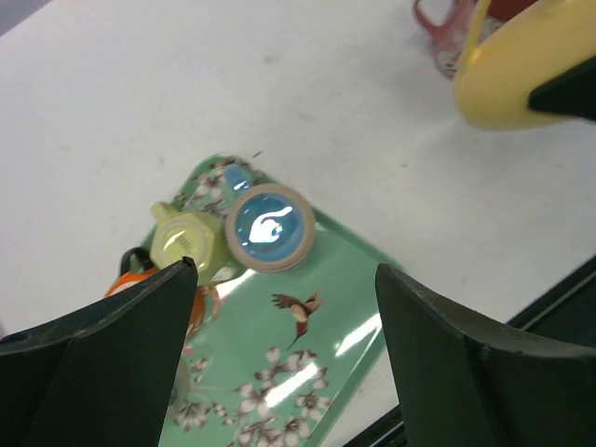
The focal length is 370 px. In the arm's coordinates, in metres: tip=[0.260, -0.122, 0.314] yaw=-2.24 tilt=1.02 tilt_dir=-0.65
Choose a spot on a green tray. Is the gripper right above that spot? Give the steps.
Green tray: at (326, 326)
Where the gripper would land: (302, 275)
Error right in the picture: about 0.029 m
Error up in the picture: about -0.059 m
Picture right, in the arm's axes = (cos(yaw), sin(yaw)) = (cos(-2.24), sin(-2.24)) = (-0.620, -0.784)
Picture up, in the arm's axes = (-sin(yaw), cos(yaw)) = (0.784, -0.620)
Move = error right * picture right + error up * picture up = 0.029 * (-0.620, -0.784) + (-0.059) * (0.784, -0.620) = (-0.064, 0.014) m
Target = tip + move = (0.260, -0.122) + (-0.064, 0.014) = (0.196, -0.108) m
Length of the move = sqrt((-0.064)^2 + 0.014^2) = 0.066 m
Lined up (within 0.02 m)? 0.066 >= 0.02, so no
